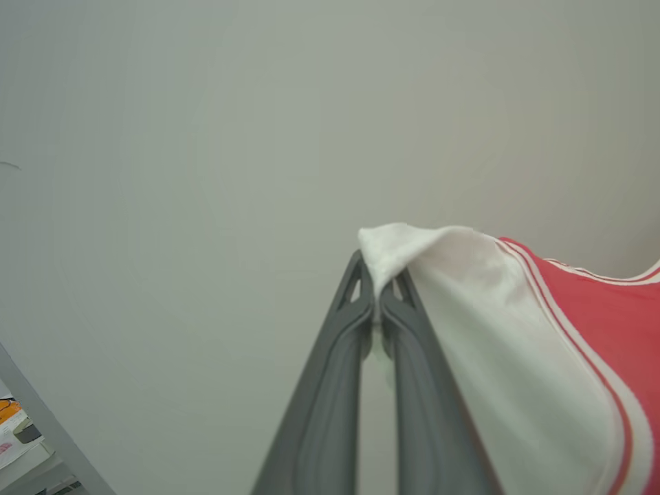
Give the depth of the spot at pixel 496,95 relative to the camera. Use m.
Estimated at 0.335 metres.

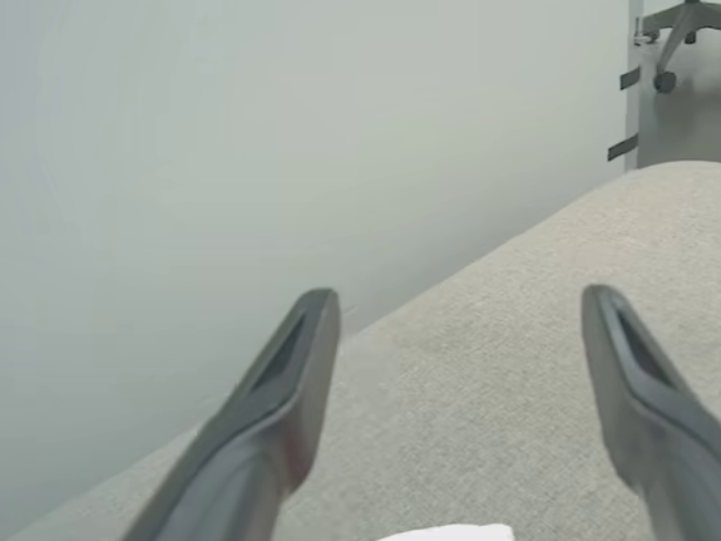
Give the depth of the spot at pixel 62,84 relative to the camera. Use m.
Estimated at 0.391 metres.

